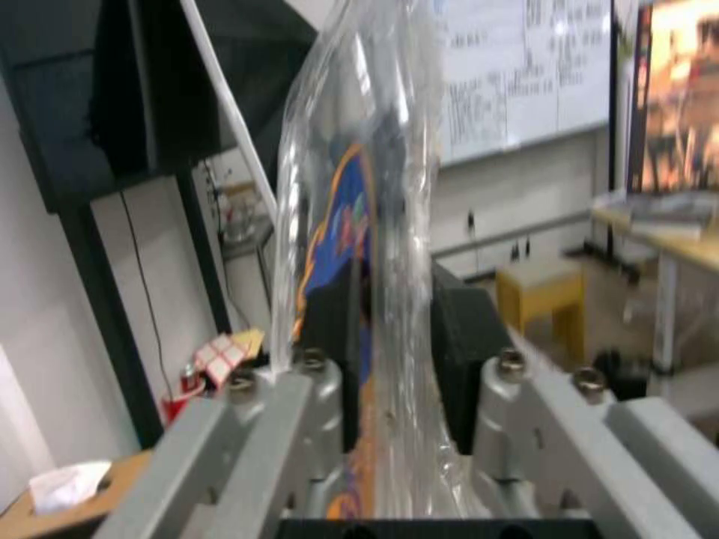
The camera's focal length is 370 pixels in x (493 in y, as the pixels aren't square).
(1) How much distance separates the camera from the surface at 93,501, in m? Tell me briefly.
Solution: The depth is 0.56m.
(2) For the surface at 502,142 and the surface at 450,221, which is farther from the camera? Tell me briefly.
Solution: That would be the surface at 450,221.
(3) depth of the surface at 609,180
(in m) Tell me briefly.
Solution: It's roughly 2.81m from the lens.
(4) Which sits closer to the camera, the surface at 463,170 or the surface at 162,397, in this frame? Tell me briefly.
Solution: the surface at 162,397
